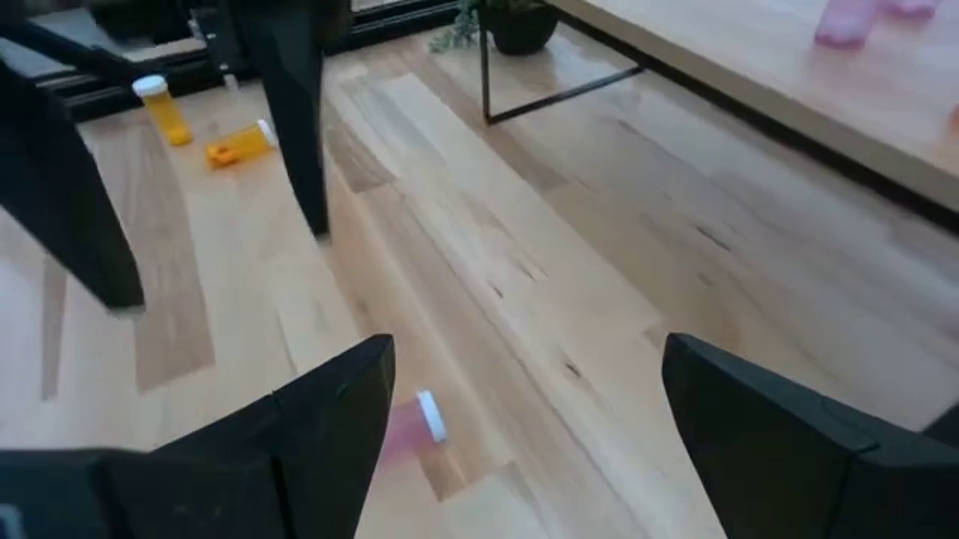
What direction, left or right, puts the gripper in line with the pink bottle at <850, 24>?
[1] right
[2] left
1
If we only count the gripper's forward direction, how far is the pink bottle at <850, 24> from the fingertips?
[1] 79 mm
[2] 163 mm
2
In the wrist image, what vertical offset does the pink bottle at <850, 24> have from the end effector's pointing axis?
[1] down by 87 mm
[2] up by 87 mm
2
